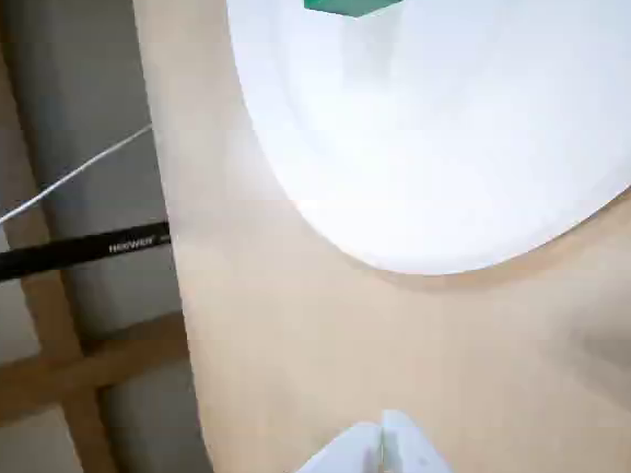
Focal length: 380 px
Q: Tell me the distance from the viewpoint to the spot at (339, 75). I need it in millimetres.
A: 139 mm
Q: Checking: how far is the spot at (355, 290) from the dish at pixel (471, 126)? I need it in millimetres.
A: 83 mm
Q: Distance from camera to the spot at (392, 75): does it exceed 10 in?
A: no
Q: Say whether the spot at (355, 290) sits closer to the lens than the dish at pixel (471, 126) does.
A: no
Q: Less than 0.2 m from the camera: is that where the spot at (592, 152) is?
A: yes
